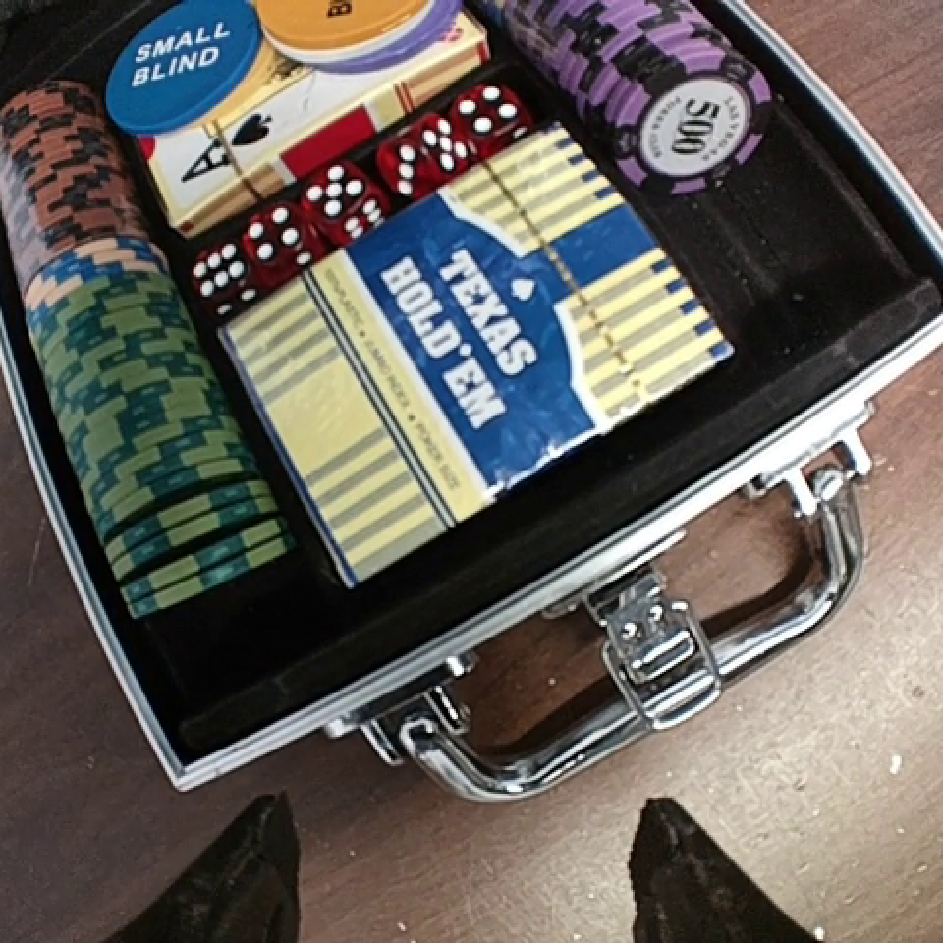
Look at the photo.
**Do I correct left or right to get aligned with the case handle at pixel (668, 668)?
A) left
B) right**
B)

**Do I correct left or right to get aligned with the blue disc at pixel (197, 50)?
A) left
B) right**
A)

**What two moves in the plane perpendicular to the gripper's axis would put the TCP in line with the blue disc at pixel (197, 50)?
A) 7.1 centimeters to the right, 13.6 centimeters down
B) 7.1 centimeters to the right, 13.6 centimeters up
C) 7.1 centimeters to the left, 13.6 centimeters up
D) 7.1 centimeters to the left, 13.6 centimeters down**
C)

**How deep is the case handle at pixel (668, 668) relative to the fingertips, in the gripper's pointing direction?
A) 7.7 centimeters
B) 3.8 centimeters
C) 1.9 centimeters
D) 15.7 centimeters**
B)

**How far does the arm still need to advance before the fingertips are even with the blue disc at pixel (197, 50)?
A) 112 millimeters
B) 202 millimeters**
A)

